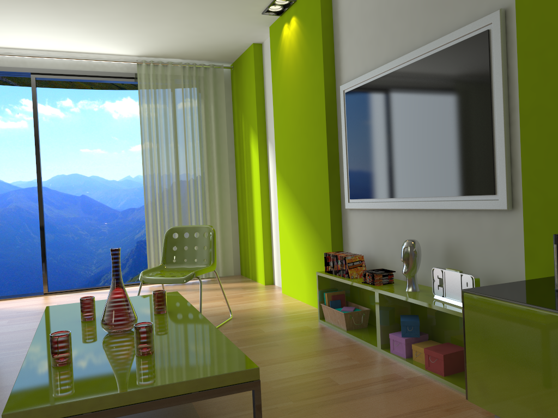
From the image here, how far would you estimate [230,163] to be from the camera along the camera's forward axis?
19.9 feet

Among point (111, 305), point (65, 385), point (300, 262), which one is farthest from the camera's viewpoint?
point (300, 262)

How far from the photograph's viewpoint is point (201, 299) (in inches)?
137

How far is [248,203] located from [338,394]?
11.7 feet

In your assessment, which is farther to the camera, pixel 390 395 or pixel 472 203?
pixel 472 203

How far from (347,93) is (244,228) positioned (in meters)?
2.69

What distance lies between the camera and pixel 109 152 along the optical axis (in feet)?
37.3

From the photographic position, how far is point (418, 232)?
2.93 meters

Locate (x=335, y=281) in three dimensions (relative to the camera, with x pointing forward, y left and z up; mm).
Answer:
(3673, -429, -549)

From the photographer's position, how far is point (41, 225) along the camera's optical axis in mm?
5297

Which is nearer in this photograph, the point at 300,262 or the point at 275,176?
the point at 300,262

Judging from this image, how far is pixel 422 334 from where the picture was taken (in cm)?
274

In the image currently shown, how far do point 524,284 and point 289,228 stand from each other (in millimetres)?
2862

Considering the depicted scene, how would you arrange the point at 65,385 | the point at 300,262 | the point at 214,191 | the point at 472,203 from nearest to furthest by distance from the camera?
1. the point at 65,385
2. the point at 472,203
3. the point at 300,262
4. the point at 214,191

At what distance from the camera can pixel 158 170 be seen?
5.59 meters

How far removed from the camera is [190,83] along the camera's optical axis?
5.76 m

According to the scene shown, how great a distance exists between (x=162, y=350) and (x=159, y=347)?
0.17ft

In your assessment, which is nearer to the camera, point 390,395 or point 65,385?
point 65,385

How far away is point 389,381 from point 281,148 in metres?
2.68

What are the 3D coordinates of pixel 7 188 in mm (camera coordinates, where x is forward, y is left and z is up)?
(10507, 5907, 444)

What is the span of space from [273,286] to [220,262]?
0.92 metres

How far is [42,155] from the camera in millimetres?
10832

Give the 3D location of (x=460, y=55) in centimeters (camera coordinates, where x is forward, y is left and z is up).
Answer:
(249, -94, 79)
